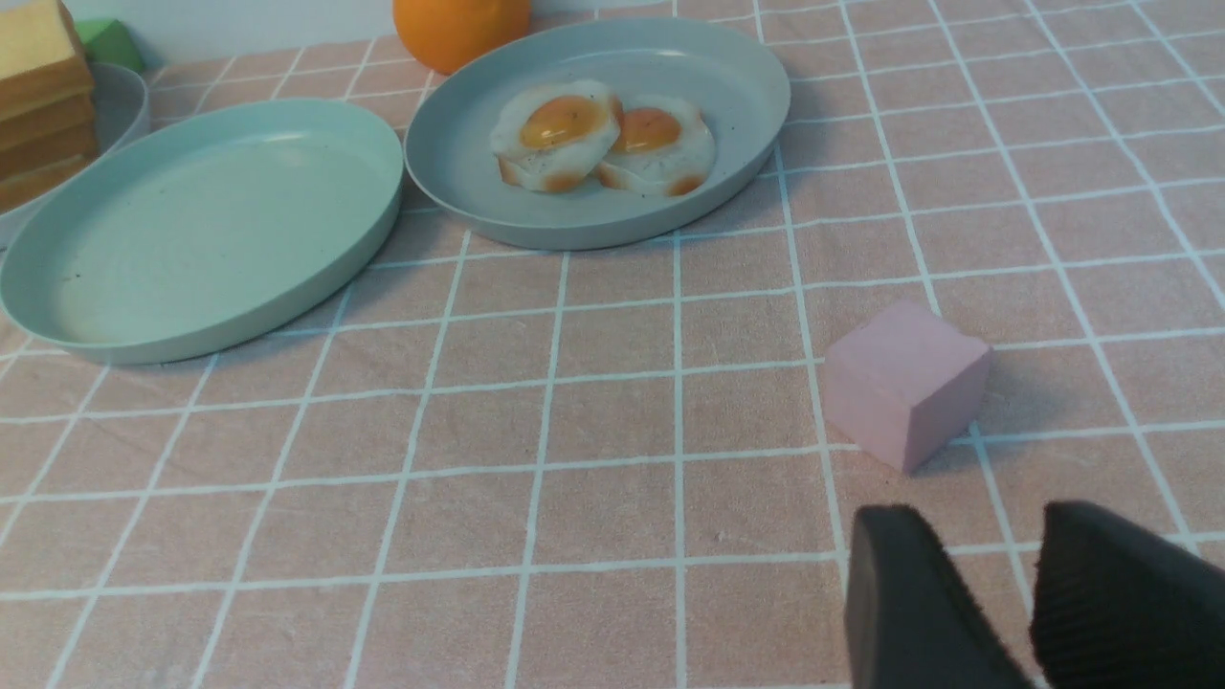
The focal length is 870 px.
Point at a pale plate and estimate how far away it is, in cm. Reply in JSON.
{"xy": [686, 58], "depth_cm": 47.0}
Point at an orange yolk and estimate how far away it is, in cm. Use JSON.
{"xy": [567, 118], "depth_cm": 42.1}
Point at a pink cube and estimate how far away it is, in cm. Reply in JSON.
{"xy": [903, 371], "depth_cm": 25.6}
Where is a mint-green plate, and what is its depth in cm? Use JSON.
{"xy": [218, 223], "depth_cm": 42.9}
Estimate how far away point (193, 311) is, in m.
0.382
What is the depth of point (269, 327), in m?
0.359
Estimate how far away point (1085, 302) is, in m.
0.312
